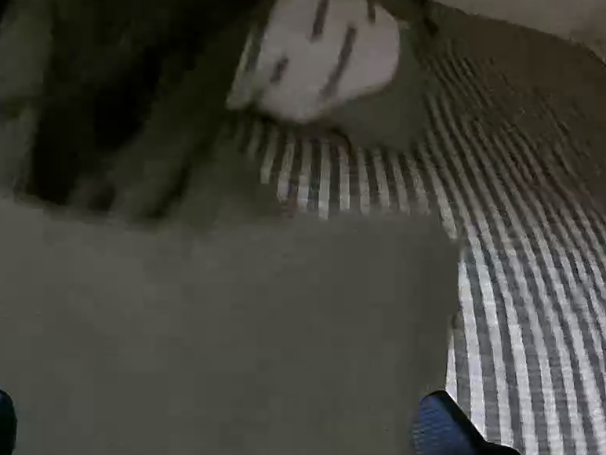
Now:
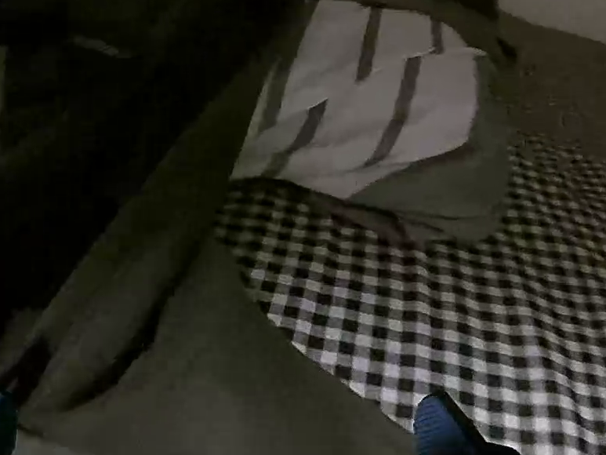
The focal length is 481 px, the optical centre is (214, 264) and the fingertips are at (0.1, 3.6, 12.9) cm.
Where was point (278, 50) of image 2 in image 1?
[254, 18]
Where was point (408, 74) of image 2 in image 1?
[348, 38]
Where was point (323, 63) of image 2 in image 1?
[286, 28]
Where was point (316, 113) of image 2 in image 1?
[282, 64]
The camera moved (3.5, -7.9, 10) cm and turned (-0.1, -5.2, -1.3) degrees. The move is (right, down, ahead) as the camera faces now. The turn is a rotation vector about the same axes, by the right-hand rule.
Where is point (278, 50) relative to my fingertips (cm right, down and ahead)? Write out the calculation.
In image 1: (254, 18)
Lens distortion: too large to triangulate
Estimated depth ≈ 29.0 cm
Right of the camera ≈ 4.2 cm
Down from the camera ≈ -13.9 cm
From the fingertips = (right, down, depth) - fingertips = (4.2, -13.9, 29.0) - (0.1, 3.6, 12.9) = (4.1, -17.5, 16.1) cm
Between the fingers? no
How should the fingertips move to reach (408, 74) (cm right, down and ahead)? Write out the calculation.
In image 1: (348, 38)
Lens distortion: too large to triangulate
Estimated depth ≈ 26.6 cm
Right of the camera ≈ 12.1 cm
Down from the camera ≈ -11.9 cm
From the fingertips = (right, down, depth) - fingertips = (12.1, -11.9, 26.6) - (0.1, 3.6, 12.9) = (12.0, -15.5, 13.7) cm
Between the fingers? no
